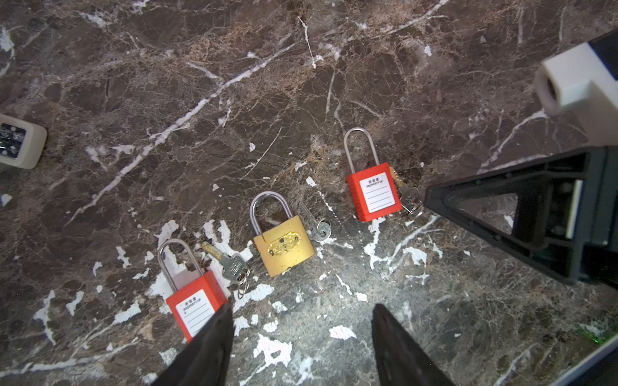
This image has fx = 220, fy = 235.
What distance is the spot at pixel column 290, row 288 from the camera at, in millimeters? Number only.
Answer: 217
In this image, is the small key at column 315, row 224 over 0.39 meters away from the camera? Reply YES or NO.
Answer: NO.
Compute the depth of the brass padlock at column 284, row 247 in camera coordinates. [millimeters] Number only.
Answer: 200
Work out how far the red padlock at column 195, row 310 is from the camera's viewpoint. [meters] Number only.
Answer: 0.190
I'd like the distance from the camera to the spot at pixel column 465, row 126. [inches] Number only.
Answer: 9.4
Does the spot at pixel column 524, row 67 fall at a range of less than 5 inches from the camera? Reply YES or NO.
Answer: NO.
